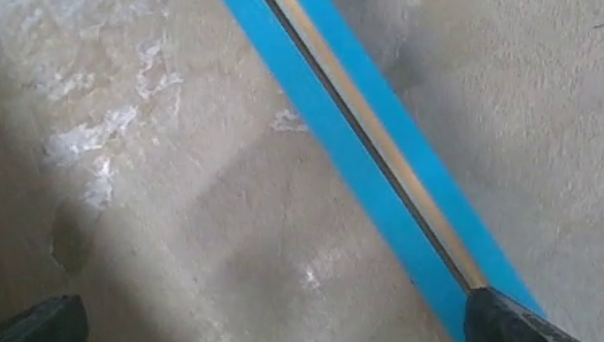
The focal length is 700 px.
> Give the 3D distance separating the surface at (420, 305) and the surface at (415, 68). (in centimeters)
5.8
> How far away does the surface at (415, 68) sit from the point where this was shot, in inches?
6.5
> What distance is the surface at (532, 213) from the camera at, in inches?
6.4
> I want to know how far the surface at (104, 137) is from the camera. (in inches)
7.3
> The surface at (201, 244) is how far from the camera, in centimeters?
18.2
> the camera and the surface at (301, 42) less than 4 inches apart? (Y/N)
N.
